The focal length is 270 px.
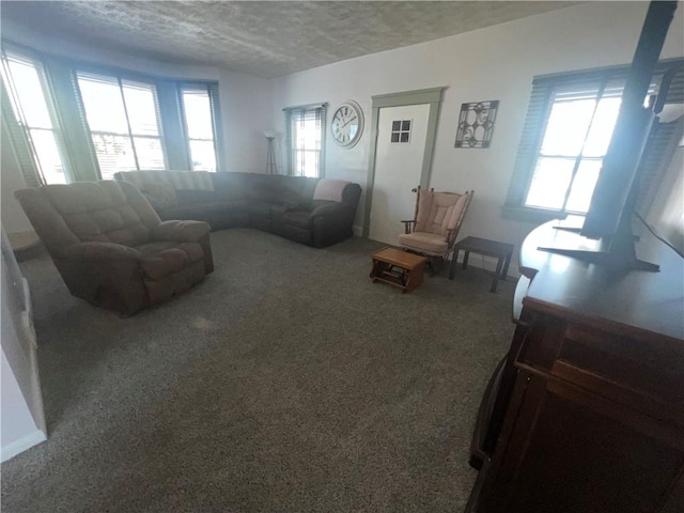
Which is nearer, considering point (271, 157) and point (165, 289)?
point (165, 289)

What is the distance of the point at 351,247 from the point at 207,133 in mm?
3610

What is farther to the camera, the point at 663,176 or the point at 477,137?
the point at 477,137

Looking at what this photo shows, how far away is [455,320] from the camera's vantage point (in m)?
2.31

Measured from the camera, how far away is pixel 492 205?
125 inches

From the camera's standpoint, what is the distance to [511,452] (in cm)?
81

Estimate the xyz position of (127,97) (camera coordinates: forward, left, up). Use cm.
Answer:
(431, 348, 258)

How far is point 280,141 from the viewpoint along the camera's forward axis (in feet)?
18.0

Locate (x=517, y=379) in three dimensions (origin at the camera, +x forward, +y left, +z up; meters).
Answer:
(0.76, -0.50, -0.35)

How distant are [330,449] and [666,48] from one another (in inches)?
151

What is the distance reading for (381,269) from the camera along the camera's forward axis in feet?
9.75

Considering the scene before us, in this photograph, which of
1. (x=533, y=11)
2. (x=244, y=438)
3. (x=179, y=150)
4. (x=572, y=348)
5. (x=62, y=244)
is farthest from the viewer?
(x=179, y=150)

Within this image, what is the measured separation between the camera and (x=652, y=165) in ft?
7.43

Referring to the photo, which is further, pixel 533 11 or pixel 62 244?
pixel 533 11

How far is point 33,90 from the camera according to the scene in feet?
11.1

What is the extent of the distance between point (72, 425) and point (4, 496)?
296 mm

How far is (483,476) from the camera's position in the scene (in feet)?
3.52

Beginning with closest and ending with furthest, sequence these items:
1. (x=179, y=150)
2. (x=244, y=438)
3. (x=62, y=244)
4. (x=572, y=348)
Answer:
(x=572, y=348), (x=244, y=438), (x=62, y=244), (x=179, y=150)

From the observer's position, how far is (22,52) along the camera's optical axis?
3.18m

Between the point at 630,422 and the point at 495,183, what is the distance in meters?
2.99

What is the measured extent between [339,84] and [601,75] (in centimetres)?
318

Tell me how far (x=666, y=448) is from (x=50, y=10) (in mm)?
5403

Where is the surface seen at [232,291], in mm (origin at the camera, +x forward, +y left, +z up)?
(2623, 1082, -343)
